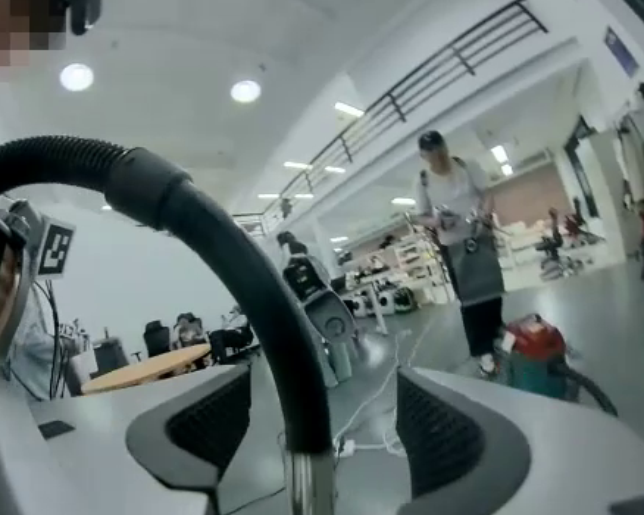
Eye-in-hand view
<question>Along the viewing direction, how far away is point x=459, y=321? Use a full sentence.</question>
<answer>From where the picture was taken, point x=459, y=321 is about 2.4 meters away.</answer>
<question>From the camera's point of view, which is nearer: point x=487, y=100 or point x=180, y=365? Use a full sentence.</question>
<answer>Comparing point x=487, y=100 with point x=180, y=365, the nearer to the camera is point x=180, y=365.</answer>
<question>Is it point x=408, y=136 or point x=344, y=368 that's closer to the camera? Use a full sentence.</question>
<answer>Out of point x=408, y=136 and point x=344, y=368, closest to the camera is point x=344, y=368.</answer>
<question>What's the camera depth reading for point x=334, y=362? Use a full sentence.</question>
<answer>Measured from the camera, point x=334, y=362 is 2.1 meters away.</answer>
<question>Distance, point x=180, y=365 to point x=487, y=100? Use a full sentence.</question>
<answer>The distance from point x=180, y=365 to point x=487, y=100 is 4.2 meters.</answer>
